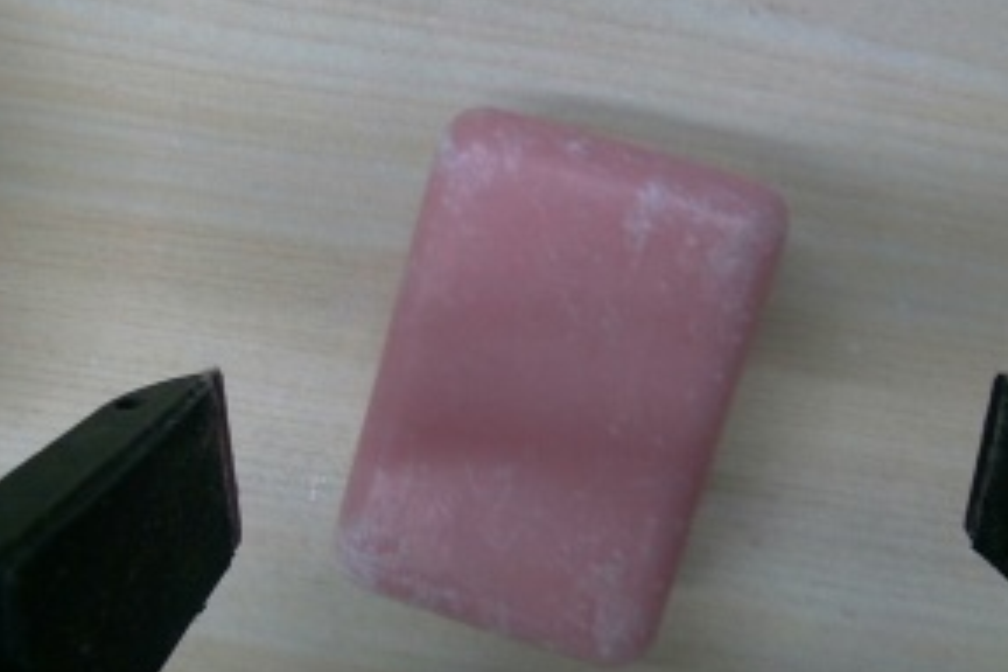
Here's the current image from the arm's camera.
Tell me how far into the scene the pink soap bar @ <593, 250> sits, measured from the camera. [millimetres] The camera is 107mm from the pink soap bar @ <593, 250>.
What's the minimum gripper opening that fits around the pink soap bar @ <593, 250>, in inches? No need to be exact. Close to 2in.
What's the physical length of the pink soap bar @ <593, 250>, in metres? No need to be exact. It's about 0.07m long.
